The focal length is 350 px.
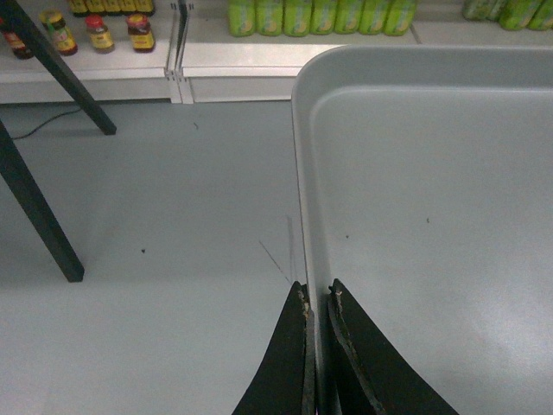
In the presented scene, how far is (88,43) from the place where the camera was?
1.258 m

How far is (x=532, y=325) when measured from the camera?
0.106 m

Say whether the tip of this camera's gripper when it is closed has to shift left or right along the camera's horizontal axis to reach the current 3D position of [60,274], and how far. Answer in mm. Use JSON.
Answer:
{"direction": "left", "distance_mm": 620}

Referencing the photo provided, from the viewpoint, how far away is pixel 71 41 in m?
1.197

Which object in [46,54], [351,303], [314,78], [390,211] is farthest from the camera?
[46,54]

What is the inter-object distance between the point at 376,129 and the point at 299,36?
4.420 ft

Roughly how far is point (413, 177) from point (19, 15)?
101.2cm

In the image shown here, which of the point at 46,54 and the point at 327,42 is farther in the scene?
the point at 327,42

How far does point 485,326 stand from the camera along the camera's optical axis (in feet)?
0.332

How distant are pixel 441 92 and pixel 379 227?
81 mm

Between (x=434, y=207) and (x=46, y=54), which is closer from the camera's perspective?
(x=434, y=207)

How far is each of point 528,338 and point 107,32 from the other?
4.726ft

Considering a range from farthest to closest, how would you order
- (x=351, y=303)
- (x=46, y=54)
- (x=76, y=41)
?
(x=76, y=41)
(x=46, y=54)
(x=351, y=303)

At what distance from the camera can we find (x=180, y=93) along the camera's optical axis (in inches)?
52.08

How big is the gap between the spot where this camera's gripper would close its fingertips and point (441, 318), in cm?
4.0

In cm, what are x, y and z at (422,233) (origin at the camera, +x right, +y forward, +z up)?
(4.9, 11.9, -0.7)

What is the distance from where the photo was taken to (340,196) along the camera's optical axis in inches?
5.01

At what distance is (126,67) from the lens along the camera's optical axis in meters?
1.196

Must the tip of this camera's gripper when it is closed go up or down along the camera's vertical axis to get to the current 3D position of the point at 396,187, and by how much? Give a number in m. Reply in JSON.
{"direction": "up", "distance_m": 0.032}

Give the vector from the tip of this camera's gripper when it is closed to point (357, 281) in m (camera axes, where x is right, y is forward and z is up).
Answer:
(0.015, 0.010, 0.001)

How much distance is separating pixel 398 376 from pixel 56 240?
0.976 meters

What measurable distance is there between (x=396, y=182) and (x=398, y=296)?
45 millimetres

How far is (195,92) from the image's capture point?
1.324 m

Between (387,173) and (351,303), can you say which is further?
(387,173)

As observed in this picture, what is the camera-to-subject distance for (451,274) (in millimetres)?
110

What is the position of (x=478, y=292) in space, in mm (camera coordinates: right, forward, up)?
(61, 107, -25)

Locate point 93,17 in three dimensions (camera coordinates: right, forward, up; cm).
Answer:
(-62.1, 115.4, 64.9)
